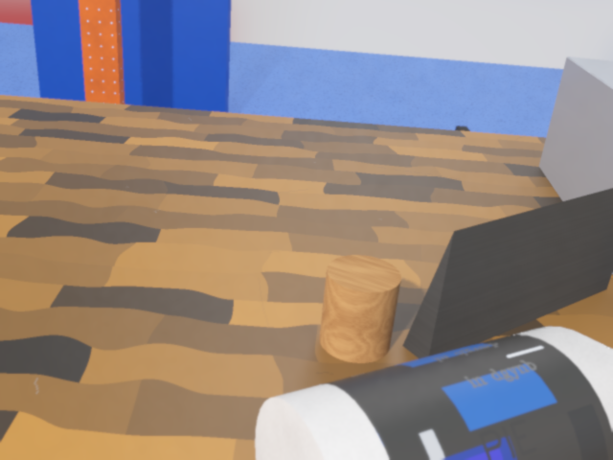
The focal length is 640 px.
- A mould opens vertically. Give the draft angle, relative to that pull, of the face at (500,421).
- About 61°
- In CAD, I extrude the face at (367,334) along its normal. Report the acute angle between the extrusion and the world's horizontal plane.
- About 0°
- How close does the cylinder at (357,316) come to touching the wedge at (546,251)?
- About 0.6cm
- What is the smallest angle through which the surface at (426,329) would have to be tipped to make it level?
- About 90°
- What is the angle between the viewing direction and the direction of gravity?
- About 64°
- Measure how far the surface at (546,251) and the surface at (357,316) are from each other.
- About 9.6cm
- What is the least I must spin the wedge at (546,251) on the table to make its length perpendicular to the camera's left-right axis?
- About 53°
